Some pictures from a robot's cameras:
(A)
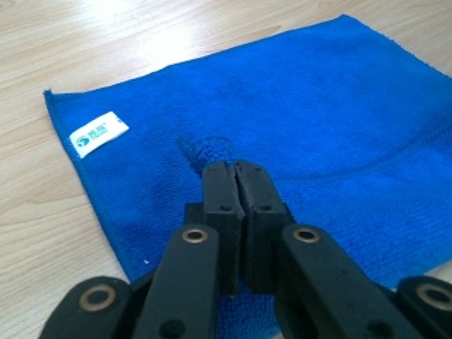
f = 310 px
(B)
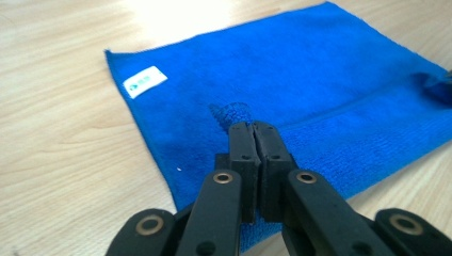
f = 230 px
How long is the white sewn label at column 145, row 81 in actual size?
About 0.035 m.
